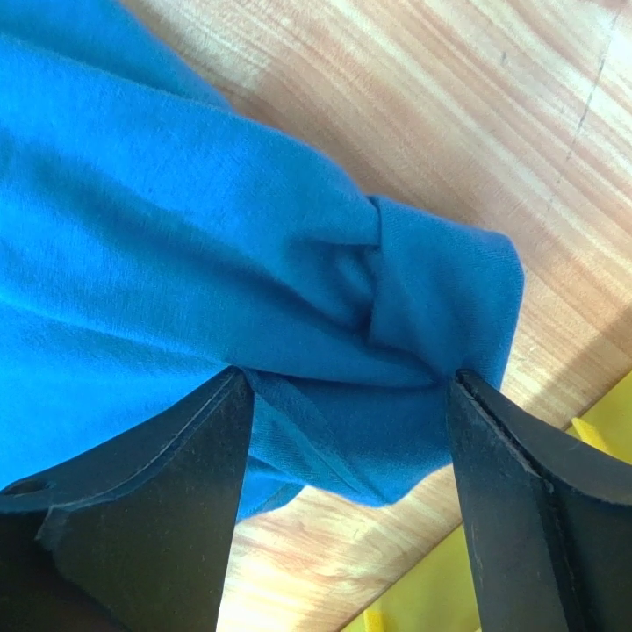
Query: Check whether the blue cloth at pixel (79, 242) lies right of the TCP.
1: Yes
2: No
Result: 2
